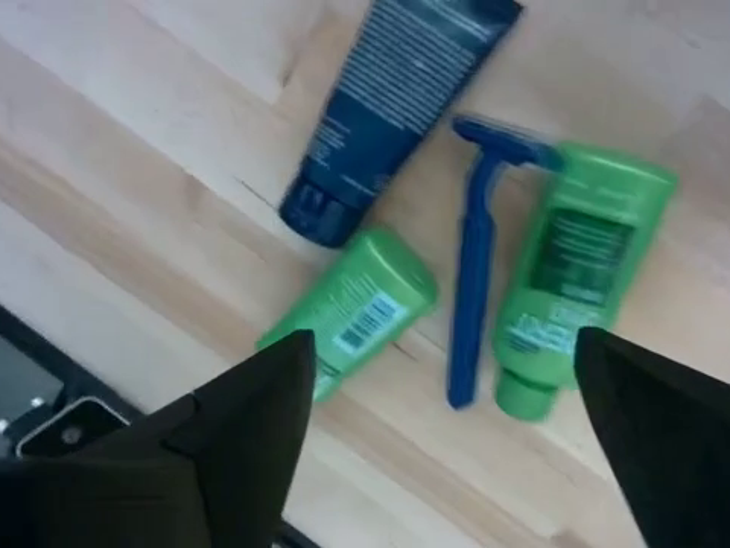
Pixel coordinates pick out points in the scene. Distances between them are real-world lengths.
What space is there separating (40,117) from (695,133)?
0.882 ft

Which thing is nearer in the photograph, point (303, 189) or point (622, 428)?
point (622, 428)

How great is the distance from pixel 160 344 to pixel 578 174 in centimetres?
21.5

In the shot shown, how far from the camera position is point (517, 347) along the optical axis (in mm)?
167

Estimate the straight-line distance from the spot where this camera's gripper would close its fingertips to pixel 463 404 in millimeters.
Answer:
100

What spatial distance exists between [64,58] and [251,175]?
3.83 inches

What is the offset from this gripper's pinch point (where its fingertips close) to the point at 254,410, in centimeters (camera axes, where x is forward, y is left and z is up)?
(-3.2, 3.7, -0.2)

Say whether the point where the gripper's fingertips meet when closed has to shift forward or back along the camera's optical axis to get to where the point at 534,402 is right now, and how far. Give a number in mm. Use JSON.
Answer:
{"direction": "forward", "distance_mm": 67}

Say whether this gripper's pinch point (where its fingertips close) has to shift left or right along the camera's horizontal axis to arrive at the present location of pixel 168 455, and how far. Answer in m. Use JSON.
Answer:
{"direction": "left", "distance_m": 0.043}

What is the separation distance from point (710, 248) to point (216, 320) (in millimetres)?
207

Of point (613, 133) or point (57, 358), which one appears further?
point (57, 358)

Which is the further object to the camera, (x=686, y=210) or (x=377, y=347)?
(x=377, y=347)

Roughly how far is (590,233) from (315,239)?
0.09 metres

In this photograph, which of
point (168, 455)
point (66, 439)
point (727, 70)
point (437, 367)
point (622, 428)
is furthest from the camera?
point (66, 439)

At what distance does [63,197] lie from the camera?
0.25 m

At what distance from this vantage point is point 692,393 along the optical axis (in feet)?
0.24

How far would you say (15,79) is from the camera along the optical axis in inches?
9.24

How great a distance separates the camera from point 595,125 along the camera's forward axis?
157mm

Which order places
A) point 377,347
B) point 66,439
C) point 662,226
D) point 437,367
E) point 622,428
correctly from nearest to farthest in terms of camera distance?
point 622,428 → point 662,226 → point 377,347 → point 437,367 → point 66,439

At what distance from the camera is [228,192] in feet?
0.71

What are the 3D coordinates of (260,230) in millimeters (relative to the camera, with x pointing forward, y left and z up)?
(217, 44, 19)

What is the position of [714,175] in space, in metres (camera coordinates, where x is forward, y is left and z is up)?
(0.149, -0.112, 0.032)

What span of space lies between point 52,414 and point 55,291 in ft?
0.21

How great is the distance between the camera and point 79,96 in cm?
22.6

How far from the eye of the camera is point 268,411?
0.08 meters

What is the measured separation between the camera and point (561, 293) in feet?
0.50

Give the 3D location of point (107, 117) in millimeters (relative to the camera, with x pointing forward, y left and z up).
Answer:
(225, 111, 68)
